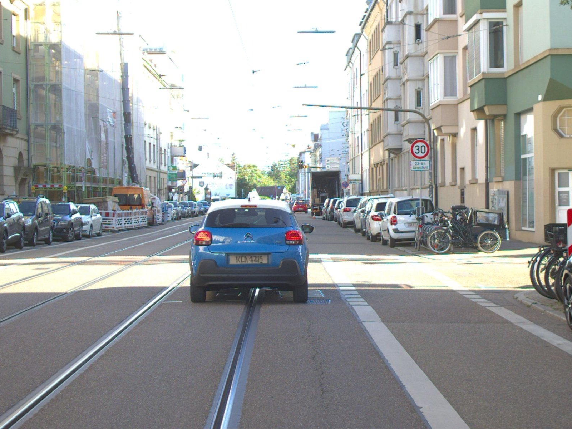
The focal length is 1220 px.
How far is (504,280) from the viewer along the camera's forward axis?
2218 centimetres

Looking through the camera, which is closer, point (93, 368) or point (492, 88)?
point (93, 368)

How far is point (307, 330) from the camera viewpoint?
14140mm

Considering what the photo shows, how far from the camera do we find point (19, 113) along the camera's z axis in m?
55.0

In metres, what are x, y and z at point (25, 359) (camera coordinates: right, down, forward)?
(-2.50, 1.38, 11.75)

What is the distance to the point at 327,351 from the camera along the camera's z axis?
1213 centimetres

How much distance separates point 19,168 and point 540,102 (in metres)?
29.2

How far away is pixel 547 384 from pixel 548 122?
2502cm

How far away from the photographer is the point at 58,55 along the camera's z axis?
201ft

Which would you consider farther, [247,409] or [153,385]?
[153,385]

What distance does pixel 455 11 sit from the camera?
164 feet

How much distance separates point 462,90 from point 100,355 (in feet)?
130

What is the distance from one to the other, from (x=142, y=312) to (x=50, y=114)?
1957 inches

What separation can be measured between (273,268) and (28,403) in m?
7.58

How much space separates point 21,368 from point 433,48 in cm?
5225

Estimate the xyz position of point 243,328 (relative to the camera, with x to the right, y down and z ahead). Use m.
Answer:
(-0.49, 1.32, 14.36)

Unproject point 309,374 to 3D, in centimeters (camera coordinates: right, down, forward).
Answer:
(20, 138, 1063)

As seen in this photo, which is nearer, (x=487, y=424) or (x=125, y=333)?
(x=487, y=424)

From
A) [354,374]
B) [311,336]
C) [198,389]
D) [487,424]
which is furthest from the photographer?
[311,336]

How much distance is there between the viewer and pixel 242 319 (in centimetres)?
1542

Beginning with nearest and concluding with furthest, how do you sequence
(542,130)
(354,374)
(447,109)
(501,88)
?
(354,374)
(542,130)
(501,88)
(447,109)

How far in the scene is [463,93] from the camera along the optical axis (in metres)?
50.1

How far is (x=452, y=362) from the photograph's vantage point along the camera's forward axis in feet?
37.6
